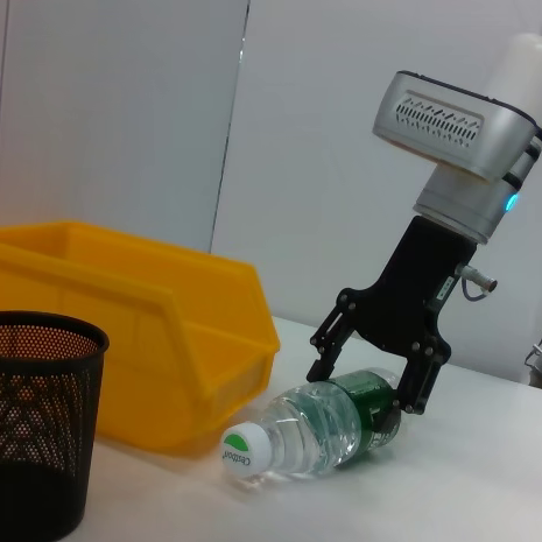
Input: Could you tell me the width of the bottle at pixel (x=311, y=429)?
Output: About 6.2 cm
Input: What's the depth to the bottle at pixel (x=311, y=429)?
Output: About 46.3 cm
Input: From the pen holder at pixel (x=19, y=429), how far is the bottle at pixel (x=311, y=429)?
Output: About 19.1 cm
Input: Range to the pen holder at pixel (x=19, y=429)?
Output: About 35.7 cm
